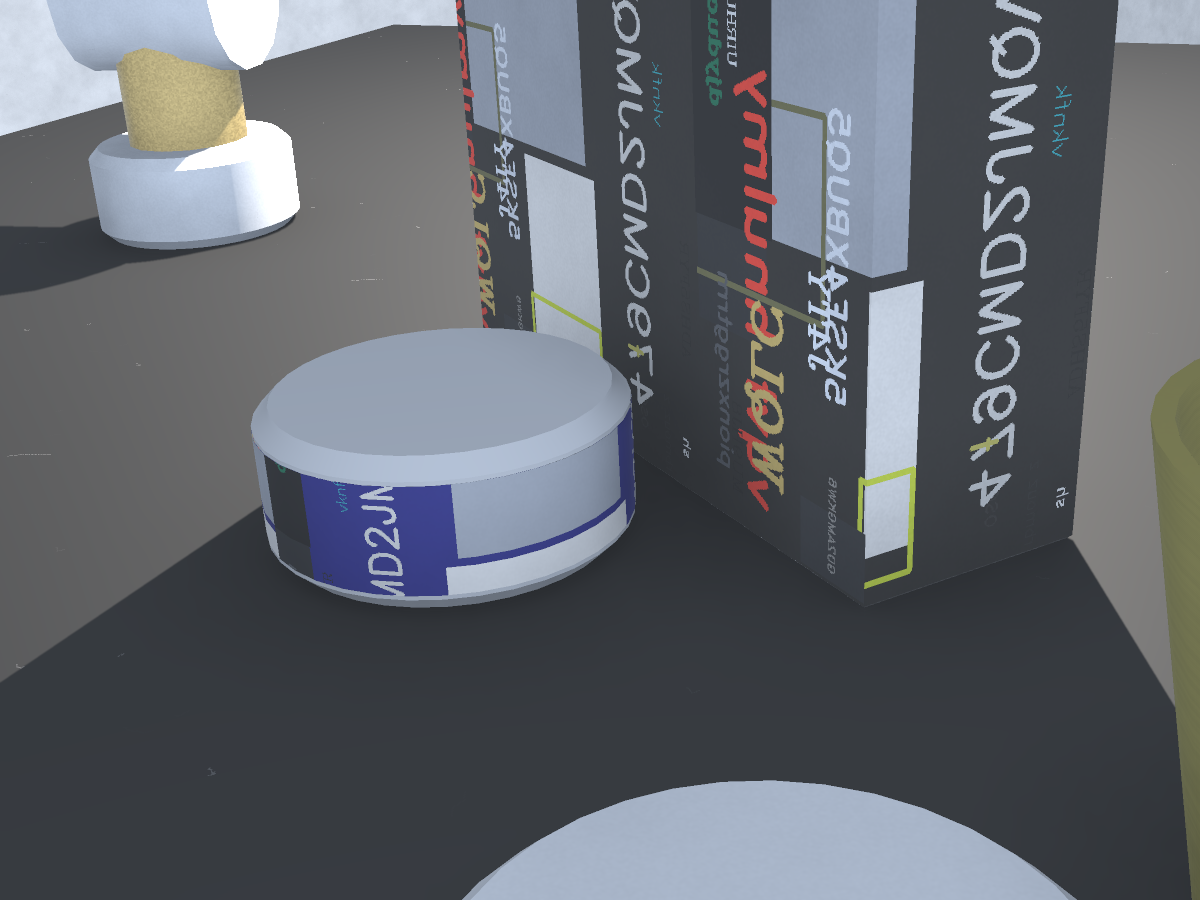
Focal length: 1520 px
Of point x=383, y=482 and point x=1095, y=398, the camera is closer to point x=383, y=482.
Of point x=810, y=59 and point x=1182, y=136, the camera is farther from point x=1182, y=136.
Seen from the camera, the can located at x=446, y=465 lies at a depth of 30.4 centimeters.
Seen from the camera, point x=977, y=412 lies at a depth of 30.6 centimeters.
